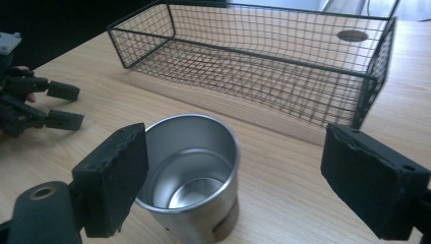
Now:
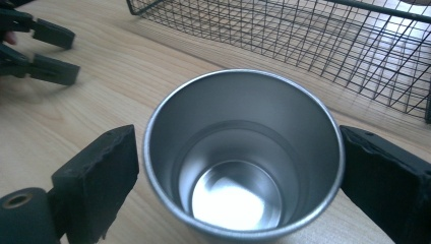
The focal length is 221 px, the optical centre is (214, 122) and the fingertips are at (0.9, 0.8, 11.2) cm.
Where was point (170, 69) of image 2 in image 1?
[154, 111]
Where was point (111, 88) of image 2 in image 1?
[108, 130]
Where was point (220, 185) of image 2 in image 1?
[189, 197]
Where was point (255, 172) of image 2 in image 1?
[215, 185]
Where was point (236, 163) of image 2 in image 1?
[201, 180]
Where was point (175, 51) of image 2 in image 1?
[159, 95]
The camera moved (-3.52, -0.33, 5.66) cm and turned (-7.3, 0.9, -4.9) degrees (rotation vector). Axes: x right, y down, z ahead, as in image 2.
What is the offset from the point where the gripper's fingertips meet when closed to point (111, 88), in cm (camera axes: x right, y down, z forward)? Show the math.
Match in image 1: (108, 130)
Lens distortion: small
With the camera's turn undone = (108, 130) rotated by (7.3, -0.9, 4.9) degrees = (104, 92)
Disparity in x = 104 - 111 = -7 px, too small to triangulate
Depth ≈ 23.5 cm
Right of the camera = (x - centre x) × depth / focal length = (111 - 214) × 23.5 / 221 = -11.0 cm
Down from the camera = (y - centre y) × depth / focal length = (88 - 122) × 23.5 / 221 = -3.6 cm
From the fingertips = (right, down, depth) - fingertips = (-11.0, -3.6, 23.5) - (0.9, 0.8, 11.2) = (-11.9, -4.4, 12.3) cm
Between the fingers? no
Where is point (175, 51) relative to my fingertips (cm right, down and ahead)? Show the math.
Match in image 1: (159, 95)
Lens distortion: small
With the camera's turn undone = (159, 95) rotated by (7.3, -0.9, 4.9) degrees = (158, 61)
Disparity in x = 158 - 175 = -17 px
Pixels from centre = 158 - 214 = -56 px
Depth = (focal length × move right - pixels from centre × move ahead) / disparity = (221 × (-3.52) - (-56) × 5.66) / (-17) = (-777.92 - (-316.96)) / (-17) = -460.96 / (-17) = 27.1 cm
Right of the camera = (x - centre x) × depth / focal length = (175 - 214) × 27.1 / 221 = -4.8 cm
Down from the camera = (y - centre y) × depth / focal length = (51 - 122) × 27.1 / 221 = -8.7 cm
From the fingertips = (right, down, depth) - fingertips = (-4.8, -8.7, 27.1) - (0.9, 0.8, 11.2) = (-5.7, -9.5, 15.9) cm
Between the fingers? no
